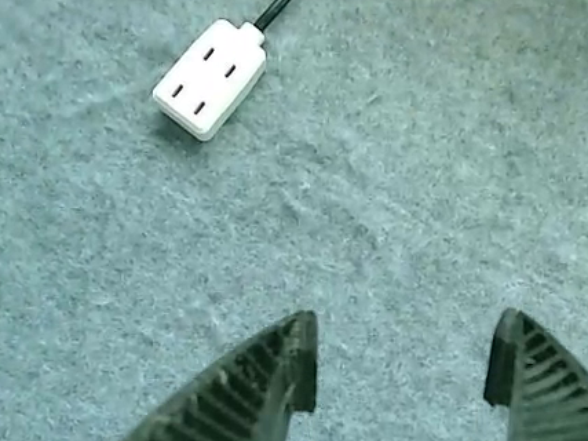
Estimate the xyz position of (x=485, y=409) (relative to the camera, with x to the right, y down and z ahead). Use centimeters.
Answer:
(8.8, 8.8, 28.1)

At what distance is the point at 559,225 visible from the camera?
28.8 centimetres

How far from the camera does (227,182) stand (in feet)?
0.968

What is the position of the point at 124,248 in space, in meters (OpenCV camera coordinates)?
(-0.076, 0.013, 0.293)

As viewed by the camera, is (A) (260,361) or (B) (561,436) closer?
(B) (561,436)

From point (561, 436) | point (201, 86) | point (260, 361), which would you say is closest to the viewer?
point (561, 436)

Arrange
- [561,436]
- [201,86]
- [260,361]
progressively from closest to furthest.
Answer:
[561,436] → [260,361] → [201,86]

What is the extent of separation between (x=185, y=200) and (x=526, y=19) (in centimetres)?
18.9

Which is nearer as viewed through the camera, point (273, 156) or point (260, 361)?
point (260, 361)

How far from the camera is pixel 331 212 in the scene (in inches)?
11.50

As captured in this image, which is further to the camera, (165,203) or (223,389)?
(165,203)

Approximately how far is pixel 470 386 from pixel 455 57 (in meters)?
0.158

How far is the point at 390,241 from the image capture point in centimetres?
29.0

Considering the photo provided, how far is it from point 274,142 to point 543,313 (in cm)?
15.1

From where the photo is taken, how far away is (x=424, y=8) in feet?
0.990

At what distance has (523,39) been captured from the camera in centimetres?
29.9

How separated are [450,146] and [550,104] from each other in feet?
0.179

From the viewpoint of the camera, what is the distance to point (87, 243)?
0.965ft

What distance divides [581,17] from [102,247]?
0.257 m

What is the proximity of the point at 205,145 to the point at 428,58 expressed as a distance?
11.6cm

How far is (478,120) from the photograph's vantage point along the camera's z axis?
0.295 metres

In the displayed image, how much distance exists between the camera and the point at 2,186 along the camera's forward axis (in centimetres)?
29.8

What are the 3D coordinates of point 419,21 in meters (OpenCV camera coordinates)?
(0.061, -0.098, 0.301)
